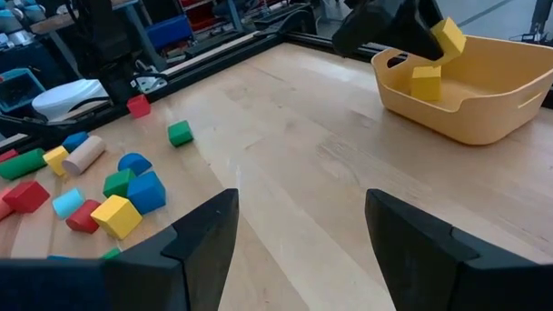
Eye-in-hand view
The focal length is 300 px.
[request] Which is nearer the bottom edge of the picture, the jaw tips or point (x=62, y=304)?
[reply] Point (x=62, y=304) is closer to the bottom edge than the jaw tips.
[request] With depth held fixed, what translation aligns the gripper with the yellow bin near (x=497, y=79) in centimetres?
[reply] The offset is 22.2 cm right and 1.5 cm up.
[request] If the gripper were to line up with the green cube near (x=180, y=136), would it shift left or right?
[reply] Confirmed: left.
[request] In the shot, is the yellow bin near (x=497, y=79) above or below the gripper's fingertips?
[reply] In the shot, the yellow bin near (x=497, y=79) is above the gripper's fingertips.
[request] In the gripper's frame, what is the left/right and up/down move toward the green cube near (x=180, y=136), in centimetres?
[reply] The in-plane displacement from the gripper axis to the green cube near (x=180, y=136) amounts to 14.1 cm left and 7.3 cm down.
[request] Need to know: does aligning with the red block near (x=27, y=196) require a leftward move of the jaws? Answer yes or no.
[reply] yes
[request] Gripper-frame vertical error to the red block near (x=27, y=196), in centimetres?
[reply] The TCP, moving up or down in the tool frame to center on the red block near (x=27, y=196), needs to go 13.5 cm down.
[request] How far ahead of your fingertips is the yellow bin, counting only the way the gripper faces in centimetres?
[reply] 21.6 cm or so.
